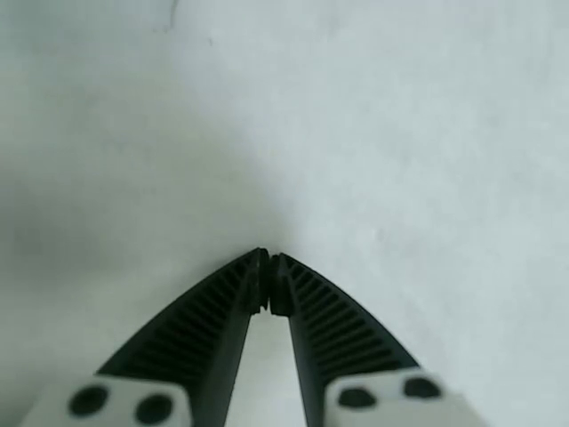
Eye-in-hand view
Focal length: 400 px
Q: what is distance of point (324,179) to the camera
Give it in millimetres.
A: Around 127 millimetres.
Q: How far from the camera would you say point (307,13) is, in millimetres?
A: Around 113 millimetres.
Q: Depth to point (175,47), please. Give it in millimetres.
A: Around 114 millimetres.
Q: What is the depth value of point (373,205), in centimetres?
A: Around 13.1 centimetres.
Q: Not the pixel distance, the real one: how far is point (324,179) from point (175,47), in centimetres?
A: Around 5.8 centimetres.
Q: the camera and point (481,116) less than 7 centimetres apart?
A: Nope.
